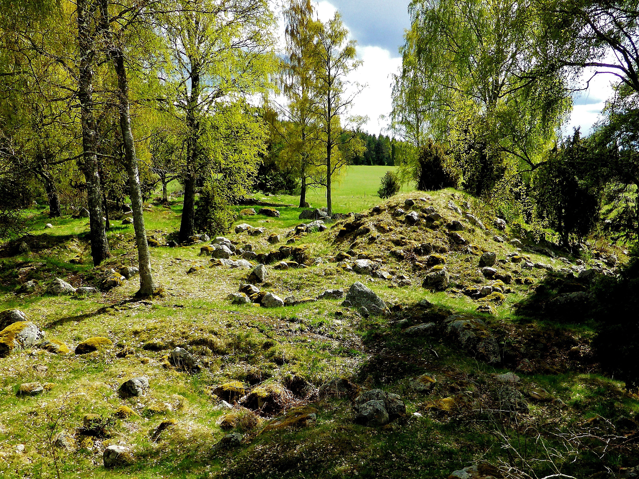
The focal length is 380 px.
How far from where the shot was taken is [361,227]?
2087 cm

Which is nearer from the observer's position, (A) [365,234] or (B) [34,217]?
(A) [365,234]

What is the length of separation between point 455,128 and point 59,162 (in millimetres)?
20057

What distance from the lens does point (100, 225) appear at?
1665 cm

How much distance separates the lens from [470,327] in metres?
10.5

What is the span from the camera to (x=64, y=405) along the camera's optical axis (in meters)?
7.27

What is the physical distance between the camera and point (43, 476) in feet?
18.7

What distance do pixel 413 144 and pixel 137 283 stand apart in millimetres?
27393

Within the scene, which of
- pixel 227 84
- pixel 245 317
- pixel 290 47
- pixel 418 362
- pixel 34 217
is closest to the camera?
pixel 418 362

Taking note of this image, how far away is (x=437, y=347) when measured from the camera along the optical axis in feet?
33.7

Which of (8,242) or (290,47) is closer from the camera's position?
(8,242)

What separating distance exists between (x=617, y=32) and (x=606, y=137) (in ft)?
12.7

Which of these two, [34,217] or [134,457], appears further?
[34,217]

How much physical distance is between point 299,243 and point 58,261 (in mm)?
10745

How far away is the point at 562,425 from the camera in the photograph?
640cm

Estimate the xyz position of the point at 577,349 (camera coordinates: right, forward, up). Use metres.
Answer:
(7.00, 9.75, -2.98)

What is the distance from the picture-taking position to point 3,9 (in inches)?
625

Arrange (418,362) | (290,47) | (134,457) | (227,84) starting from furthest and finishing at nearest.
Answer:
(290,47), (227,84), (418,362), (134,457)

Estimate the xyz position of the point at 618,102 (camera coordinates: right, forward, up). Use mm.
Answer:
(9679, 11523, 4410)

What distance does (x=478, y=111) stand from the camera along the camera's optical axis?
2243 centimetres

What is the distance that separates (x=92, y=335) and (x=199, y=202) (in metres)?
13.5

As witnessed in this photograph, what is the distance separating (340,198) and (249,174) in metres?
14.3

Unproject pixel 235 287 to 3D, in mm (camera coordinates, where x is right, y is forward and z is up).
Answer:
(-3236, 15127, -1891)
